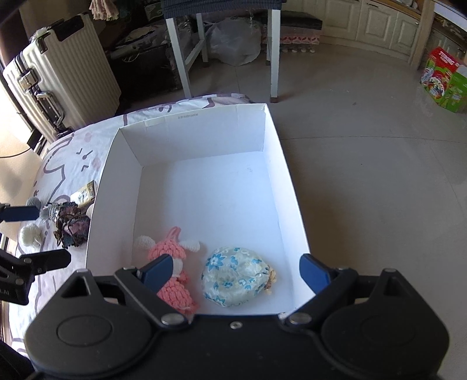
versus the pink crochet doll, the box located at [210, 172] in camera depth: farther
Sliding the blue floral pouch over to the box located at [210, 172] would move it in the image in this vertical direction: up.
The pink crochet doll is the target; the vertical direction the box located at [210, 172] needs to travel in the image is down.
